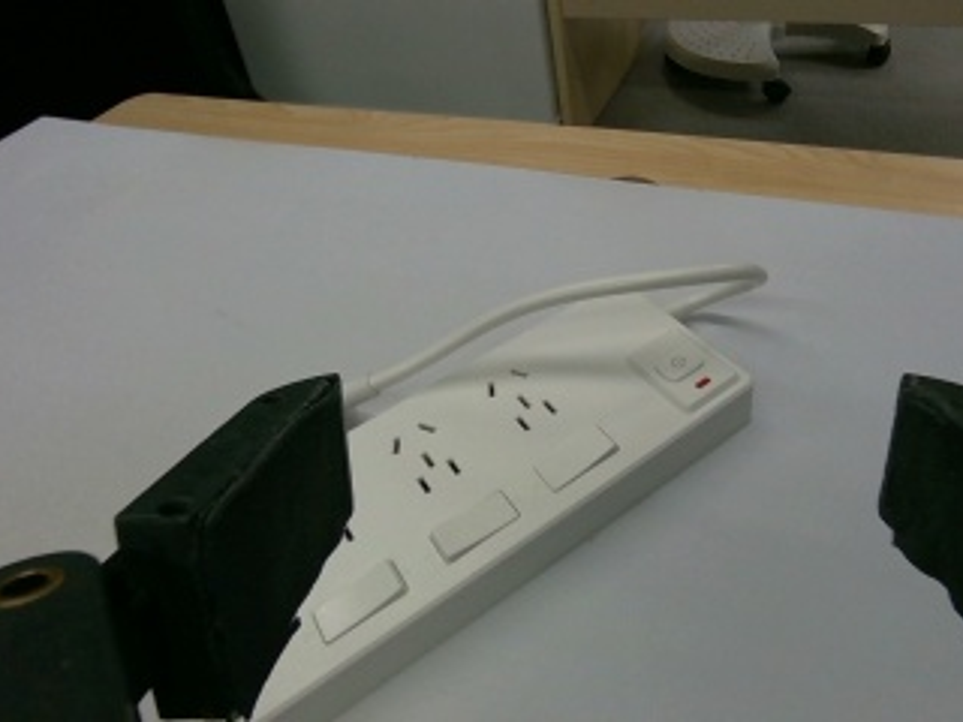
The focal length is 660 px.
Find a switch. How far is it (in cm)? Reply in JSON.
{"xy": [461, 533], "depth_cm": 22.2}
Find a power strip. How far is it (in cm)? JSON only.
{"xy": [501, 464], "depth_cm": 24.1}
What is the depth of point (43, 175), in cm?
51.2
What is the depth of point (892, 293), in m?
0.312
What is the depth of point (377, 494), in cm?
23.9
